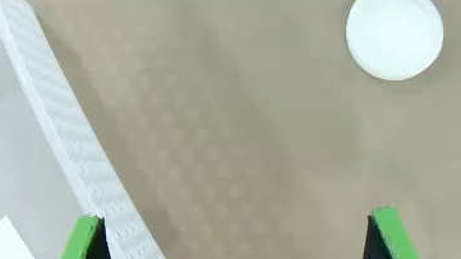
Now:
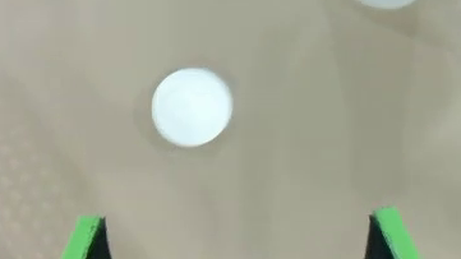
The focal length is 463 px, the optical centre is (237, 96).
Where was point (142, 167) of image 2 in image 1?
[326, 100]
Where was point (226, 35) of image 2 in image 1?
out of view
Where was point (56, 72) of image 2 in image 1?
out of view
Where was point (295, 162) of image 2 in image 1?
out of view
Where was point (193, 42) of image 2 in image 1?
out of view
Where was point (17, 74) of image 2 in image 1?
out of view
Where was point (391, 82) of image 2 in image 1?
out of view
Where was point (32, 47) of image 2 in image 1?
out of view
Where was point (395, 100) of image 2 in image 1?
out of view
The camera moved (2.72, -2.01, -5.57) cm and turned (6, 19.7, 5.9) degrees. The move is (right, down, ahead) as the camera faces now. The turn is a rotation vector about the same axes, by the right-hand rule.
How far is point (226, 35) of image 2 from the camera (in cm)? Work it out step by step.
Match in image 1: out of view, so can't triangulate
Estimated depth ≈ 34.2 cm
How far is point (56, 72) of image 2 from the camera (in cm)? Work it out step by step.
Match in image 1: out of view, so can't triangulate
Estimated depth ≈ 30.7 cm
